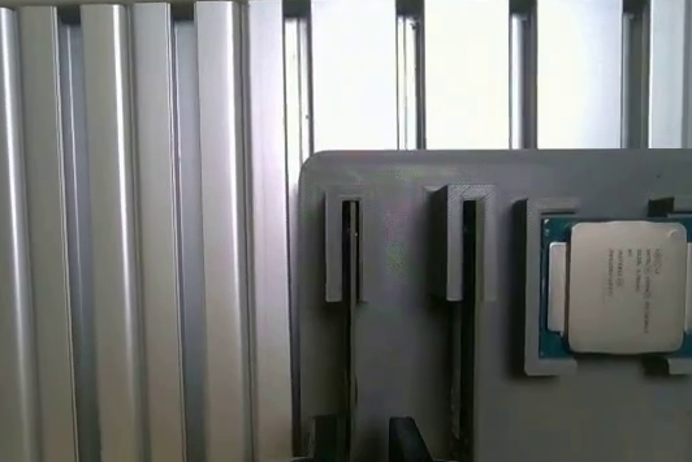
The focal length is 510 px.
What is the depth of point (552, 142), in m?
0.182
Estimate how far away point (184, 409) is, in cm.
18.7
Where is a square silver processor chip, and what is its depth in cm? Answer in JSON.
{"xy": [626, 283], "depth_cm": 16.2}
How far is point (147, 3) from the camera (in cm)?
18.2
